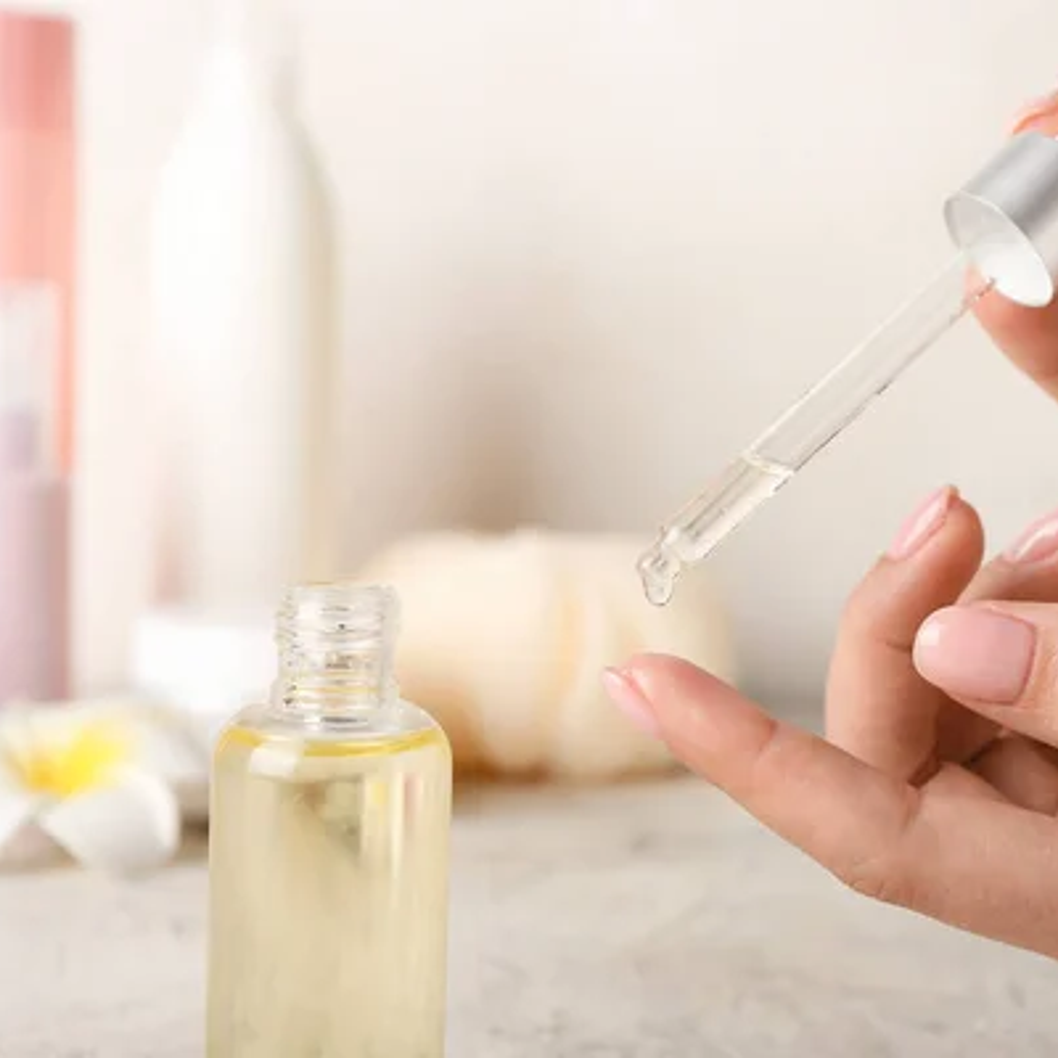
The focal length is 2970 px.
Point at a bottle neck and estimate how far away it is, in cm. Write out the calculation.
Location: (337, 649)
Opposite edges: (313, 715), (361, 585)
Size in the image = sqrt((361 - 313)**2 + (715 - 585)**2) = 139 px
True size ~ 1.7 cm
Depth = focal length * true size / size in the image = 2970 * 1.7 / 139 = 36.3 cm
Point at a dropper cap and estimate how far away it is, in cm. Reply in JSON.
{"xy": [1046, 202], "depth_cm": 40.1}
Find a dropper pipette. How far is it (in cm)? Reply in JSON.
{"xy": [993, 252], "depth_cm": 41.5}
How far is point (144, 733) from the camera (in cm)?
51.9
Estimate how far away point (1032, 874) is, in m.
0.38
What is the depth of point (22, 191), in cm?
56.9
